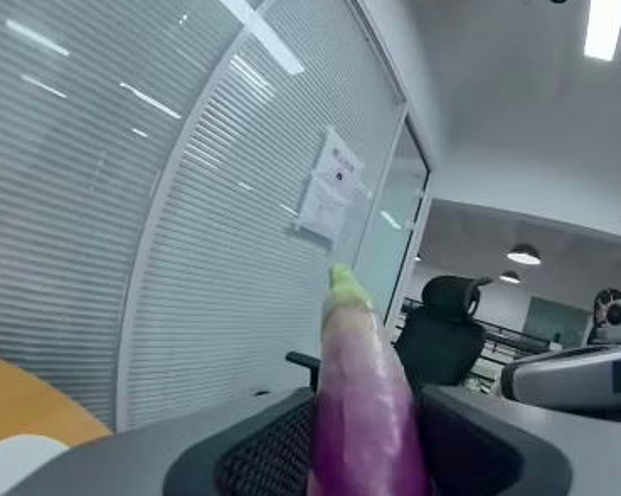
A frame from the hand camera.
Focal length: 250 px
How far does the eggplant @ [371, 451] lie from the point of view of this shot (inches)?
2.7 inches
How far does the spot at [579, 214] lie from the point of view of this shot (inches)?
55.2 inches
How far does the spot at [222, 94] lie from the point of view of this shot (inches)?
29.0 inches
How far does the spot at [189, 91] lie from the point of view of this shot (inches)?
26.2 inches
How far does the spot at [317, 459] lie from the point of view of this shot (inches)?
3.0 inches
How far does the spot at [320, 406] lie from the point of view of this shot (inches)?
3.6 inches
